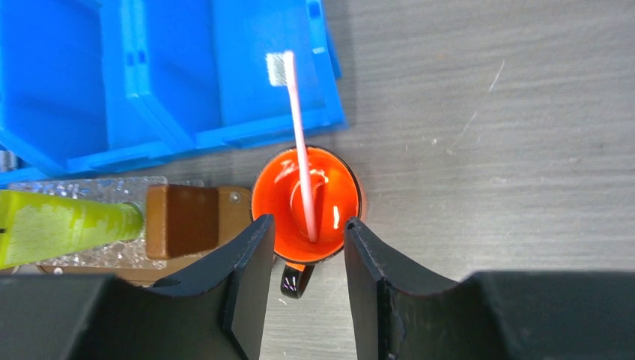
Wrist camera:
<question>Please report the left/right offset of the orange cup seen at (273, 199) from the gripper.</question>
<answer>Looks like 3.0 cm to the left.</answer>
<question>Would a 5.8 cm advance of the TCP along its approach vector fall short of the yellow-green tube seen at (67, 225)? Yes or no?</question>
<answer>No</answer>
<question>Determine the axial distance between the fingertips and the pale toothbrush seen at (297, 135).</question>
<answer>Still 9.3 cm.</answer>
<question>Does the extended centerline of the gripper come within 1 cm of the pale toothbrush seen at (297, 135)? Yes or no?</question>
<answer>No</answer>
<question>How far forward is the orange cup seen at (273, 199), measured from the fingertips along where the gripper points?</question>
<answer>About 8.3 cm along the axis.</answer>
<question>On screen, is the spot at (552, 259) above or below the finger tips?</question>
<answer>In the photo, the spot at (552, 259) is below the finger tips.</answer>
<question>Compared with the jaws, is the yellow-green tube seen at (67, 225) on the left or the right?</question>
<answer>I'd say left.</answer>
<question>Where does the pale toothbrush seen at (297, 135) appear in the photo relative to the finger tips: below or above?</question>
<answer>The pale toothbrush seen at (297, 135) appears above the finger tips in the photo.</answer>
